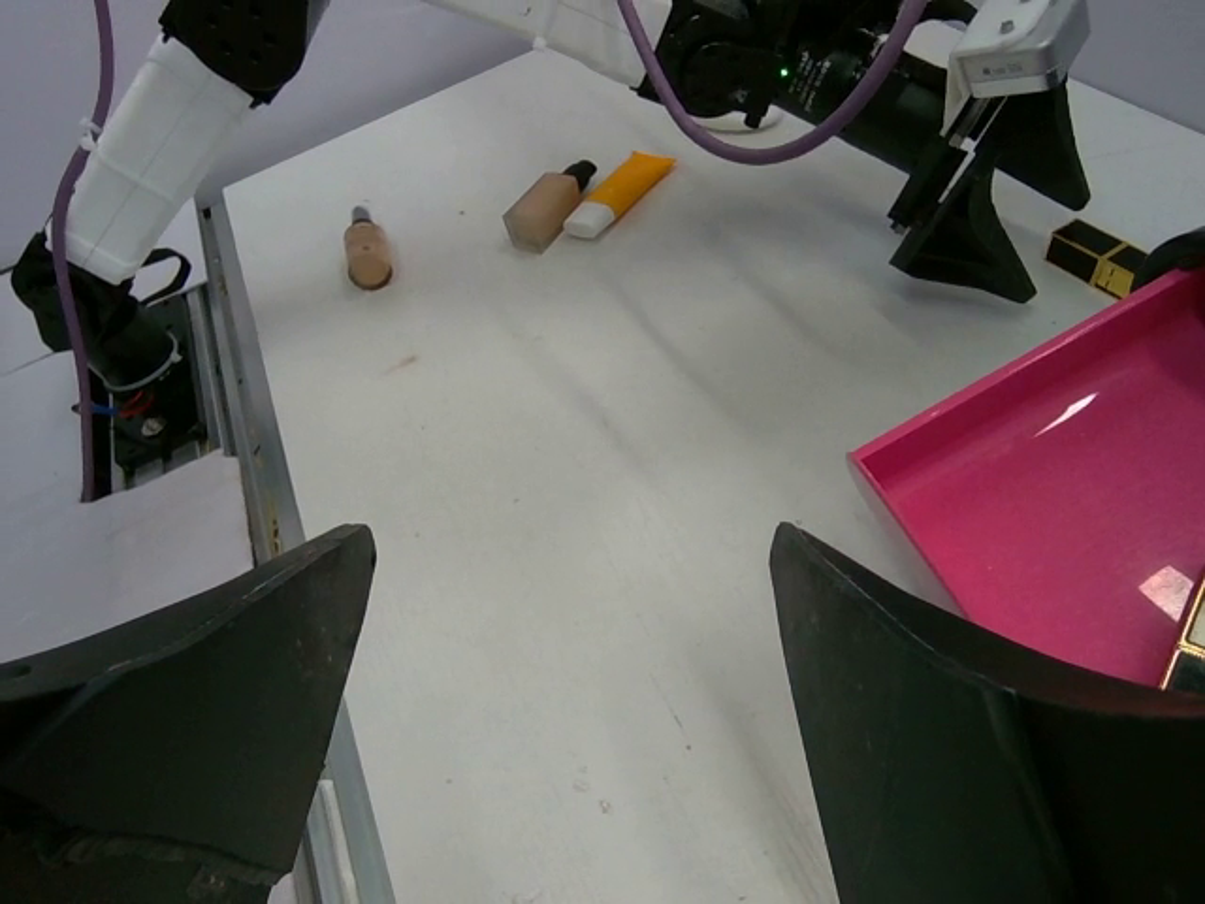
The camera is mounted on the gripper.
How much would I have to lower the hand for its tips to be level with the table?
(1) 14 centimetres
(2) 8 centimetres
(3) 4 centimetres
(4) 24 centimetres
(4) 24 centimetres

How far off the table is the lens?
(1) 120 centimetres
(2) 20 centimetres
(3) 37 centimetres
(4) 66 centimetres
(3) 37 centimetres

